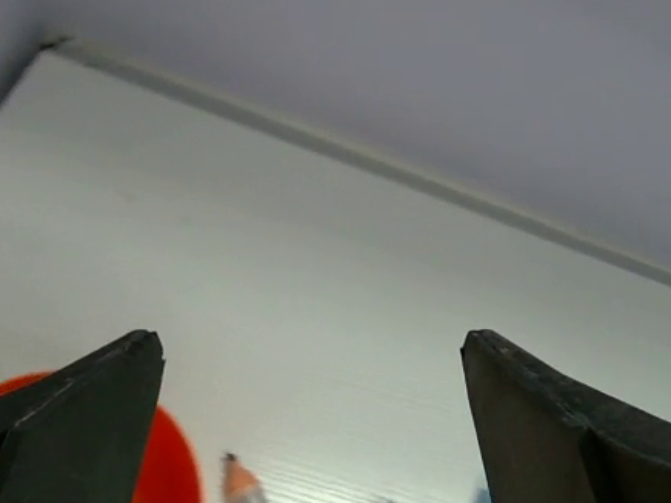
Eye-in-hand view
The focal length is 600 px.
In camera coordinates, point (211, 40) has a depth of 24 inches.
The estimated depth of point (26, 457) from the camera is 3 inches.
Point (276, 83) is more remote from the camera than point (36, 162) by 5 inches.
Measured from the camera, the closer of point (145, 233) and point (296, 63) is point (145, 233).
